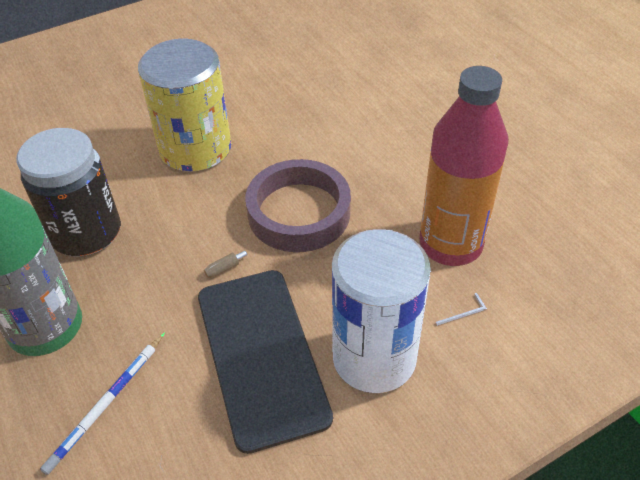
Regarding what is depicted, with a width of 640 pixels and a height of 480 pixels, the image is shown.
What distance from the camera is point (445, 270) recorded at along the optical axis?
2.064 ft

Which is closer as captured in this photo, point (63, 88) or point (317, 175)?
point (317, 175)

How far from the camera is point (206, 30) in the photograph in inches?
34.66

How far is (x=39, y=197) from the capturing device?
1.922 feet

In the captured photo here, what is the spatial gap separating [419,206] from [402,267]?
213 mm

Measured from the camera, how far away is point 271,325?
1.918ft

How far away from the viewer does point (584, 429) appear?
53.1 centimetres

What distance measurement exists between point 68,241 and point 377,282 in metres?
0.30

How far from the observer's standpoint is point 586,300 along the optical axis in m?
0.60

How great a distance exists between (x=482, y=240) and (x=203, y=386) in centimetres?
26.5

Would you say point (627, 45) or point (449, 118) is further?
point (627, 45)

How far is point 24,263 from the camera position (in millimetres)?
507

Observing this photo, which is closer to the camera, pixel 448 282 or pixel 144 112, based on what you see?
pixel 448 282

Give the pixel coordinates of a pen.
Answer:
[99, 407]

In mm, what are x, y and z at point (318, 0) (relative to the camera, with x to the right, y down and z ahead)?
(-2, -307, 920)

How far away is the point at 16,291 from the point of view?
20.40 inches

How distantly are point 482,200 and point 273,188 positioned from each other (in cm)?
21.2

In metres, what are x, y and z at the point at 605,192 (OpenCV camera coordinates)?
(0.273, -0.045, 0.687)
